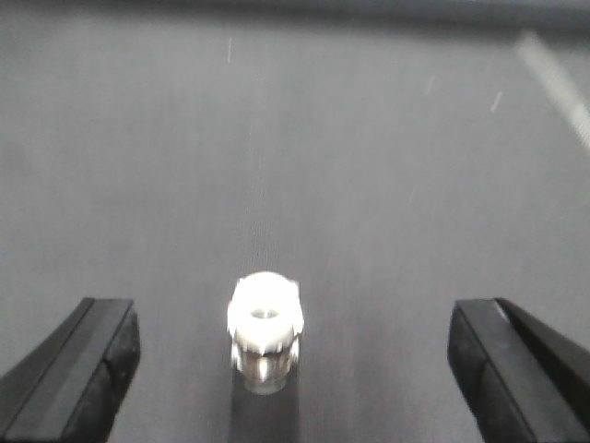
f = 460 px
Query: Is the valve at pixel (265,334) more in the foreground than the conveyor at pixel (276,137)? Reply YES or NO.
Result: YES
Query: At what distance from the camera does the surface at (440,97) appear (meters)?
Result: 0.631
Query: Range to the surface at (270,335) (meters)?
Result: 0.283
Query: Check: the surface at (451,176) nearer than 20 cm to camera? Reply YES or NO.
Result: NO
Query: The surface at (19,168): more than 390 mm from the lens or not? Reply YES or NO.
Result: YES
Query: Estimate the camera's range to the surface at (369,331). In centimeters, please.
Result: 39.2
